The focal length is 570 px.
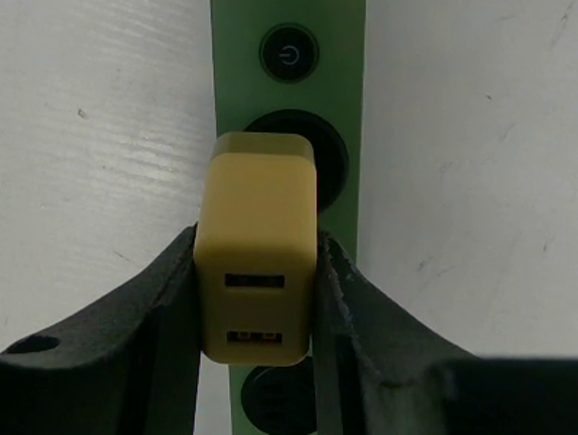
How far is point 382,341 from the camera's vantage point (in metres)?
0.080

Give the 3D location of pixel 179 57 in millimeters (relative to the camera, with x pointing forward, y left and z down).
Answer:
(190, 37, -55)

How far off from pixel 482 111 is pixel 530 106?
0.018 metres

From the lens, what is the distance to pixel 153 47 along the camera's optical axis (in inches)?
7.41

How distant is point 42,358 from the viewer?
6.6 centimetres

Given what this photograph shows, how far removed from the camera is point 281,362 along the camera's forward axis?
139mm

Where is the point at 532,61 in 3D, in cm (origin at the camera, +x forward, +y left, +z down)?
(19.8, -8.7, -5.5)

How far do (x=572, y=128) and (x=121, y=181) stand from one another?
168 mm

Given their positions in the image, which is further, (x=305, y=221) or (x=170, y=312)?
(x=305, y=221)

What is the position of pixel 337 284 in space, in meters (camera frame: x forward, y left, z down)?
(0.105, -0.009, 0.012)

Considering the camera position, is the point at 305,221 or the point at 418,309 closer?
the point at 305,221

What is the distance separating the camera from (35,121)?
19.6 cm

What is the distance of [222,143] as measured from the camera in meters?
0.148

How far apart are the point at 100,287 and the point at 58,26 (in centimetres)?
9.9

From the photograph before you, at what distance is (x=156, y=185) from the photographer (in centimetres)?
20.8

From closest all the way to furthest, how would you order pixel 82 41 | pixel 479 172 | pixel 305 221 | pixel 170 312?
1. pixel 170 312
2. pixel 305 221
3. pixel 82 41
4. pixel 479 172

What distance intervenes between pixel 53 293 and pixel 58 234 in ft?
0.083

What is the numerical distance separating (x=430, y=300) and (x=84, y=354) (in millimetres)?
185

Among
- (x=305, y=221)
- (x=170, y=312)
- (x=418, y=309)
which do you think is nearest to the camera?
(x=170, y=312)

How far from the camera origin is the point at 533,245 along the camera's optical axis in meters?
0.228

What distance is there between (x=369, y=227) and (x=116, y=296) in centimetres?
13.8

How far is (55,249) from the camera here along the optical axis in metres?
0.216

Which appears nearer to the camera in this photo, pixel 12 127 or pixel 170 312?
pixel 170 312
